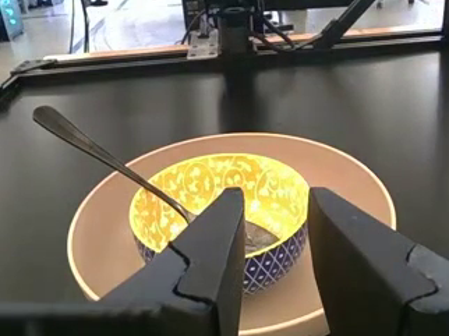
Checking the yellow bowl at (198, 177) against the plate at (282, 304), the one nearer my gripper is the plate.
